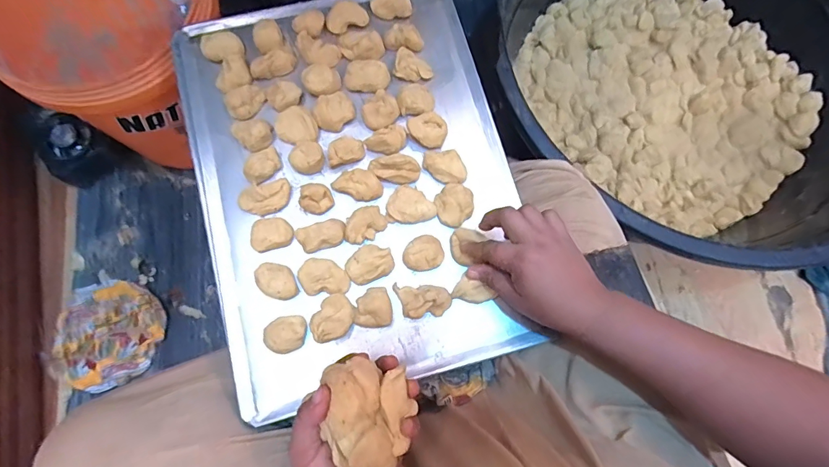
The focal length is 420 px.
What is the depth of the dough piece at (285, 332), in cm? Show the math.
Edges: (263, 334), (306, 334)
Physical size ≈ 4.2 cm
Size in the image = 306 - 263 = 43 px
Distance from the camera = focal length · physical size / size in the image = 420 · 4.2 / 43 = 41.0 cm
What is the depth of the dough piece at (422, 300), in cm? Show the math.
Edges: (398, 298), (452, 298)
Physical size ≈ 5.4 cm
Size in the image = 452 - 398 = 54 px
Distance from the camera = focal length · physical size / size in the image = 420 · 5.4 / 54 = 42.0 cm
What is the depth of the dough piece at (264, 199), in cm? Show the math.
Edges: (237, 203), (291, 190)
Physical size ≈ 5.8 cm
Size in the image = √((291 - 237)² + (203 - 190)²) = 56 px
Distance from the camera = focal length · physical size / size in the image = 420 · 5.8 / 56 = 43.5 cm
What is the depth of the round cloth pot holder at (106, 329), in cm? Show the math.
Edges: (54, 336), (164, 336)
Physical size ≈ 19.5 cm
Size in the image = 164 - 54 = 110 px
Distance from the camera = focal length · physical size / size in the image = 420 · 19.5 / 110 = 74.5 cm
